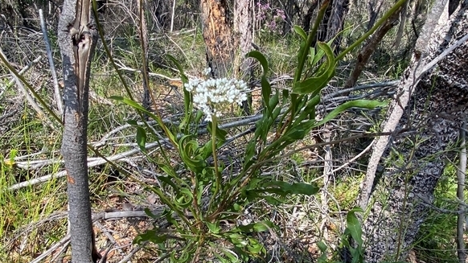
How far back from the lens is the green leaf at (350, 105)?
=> 56.2 centimeters
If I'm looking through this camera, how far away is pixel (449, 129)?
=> 74.0 centimeters
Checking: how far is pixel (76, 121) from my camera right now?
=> 44.4 centimeters
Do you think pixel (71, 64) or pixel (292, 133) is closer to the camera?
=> Pixel (71, 64)
